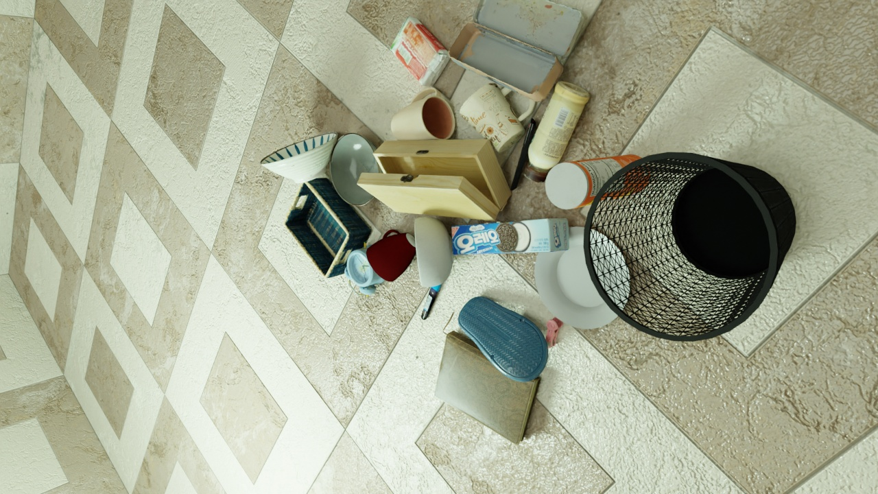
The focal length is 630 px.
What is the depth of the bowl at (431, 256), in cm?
119.5
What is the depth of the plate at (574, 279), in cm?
105.4
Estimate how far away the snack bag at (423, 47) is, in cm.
118.6
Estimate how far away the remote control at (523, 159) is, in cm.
108.0
